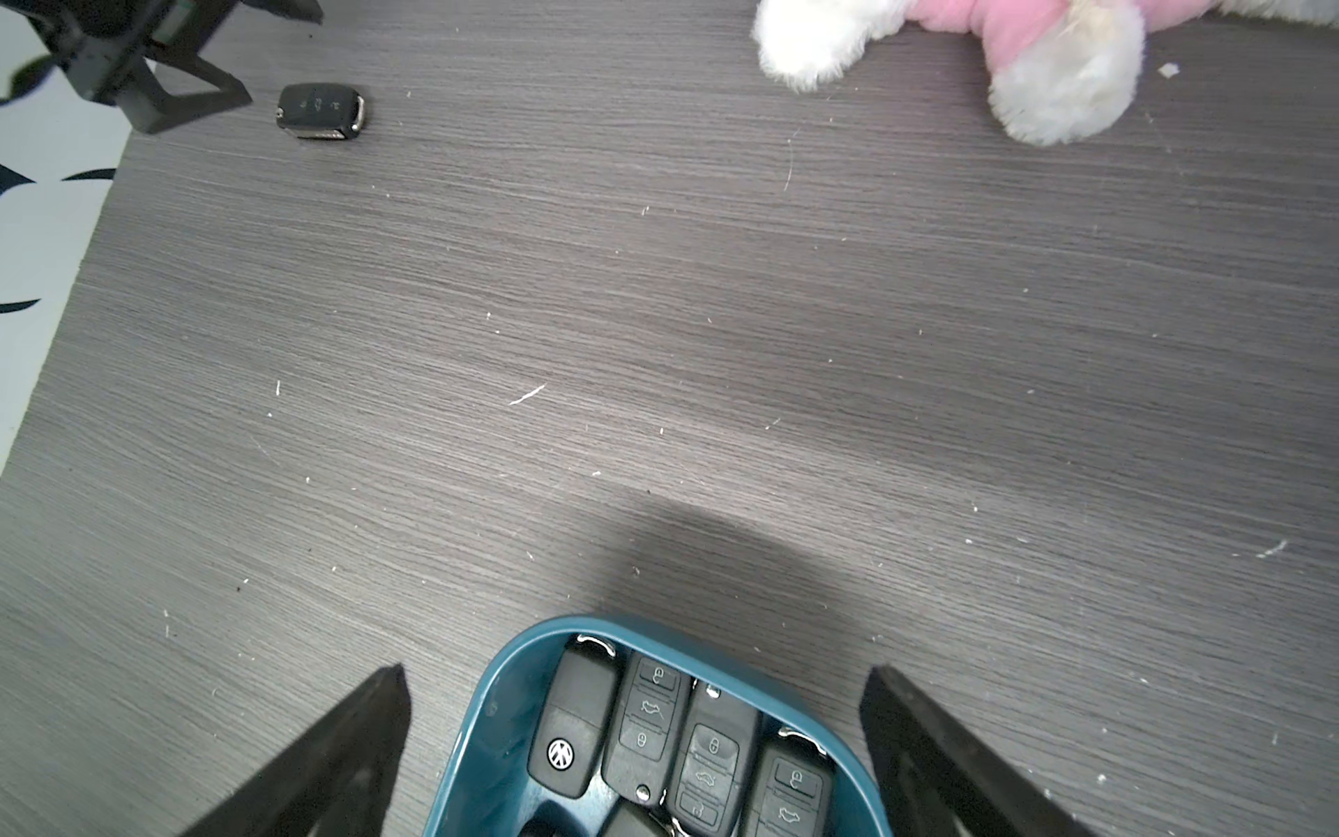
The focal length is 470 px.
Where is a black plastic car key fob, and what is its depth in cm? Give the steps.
Pixel: (653, 695)
Opposite edges: (611, 721), (678, 738)
Size in the image = √((678 - 611)² + (738 - 721)²) = 69 px
Real size ≈ 3.1 cm
Distance from the camera = focal length × real size / size in the image = 470 × 3.1 / 69 = 21.1 cm
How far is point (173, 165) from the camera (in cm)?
39.1
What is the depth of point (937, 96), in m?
0.248
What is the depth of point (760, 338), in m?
0.251
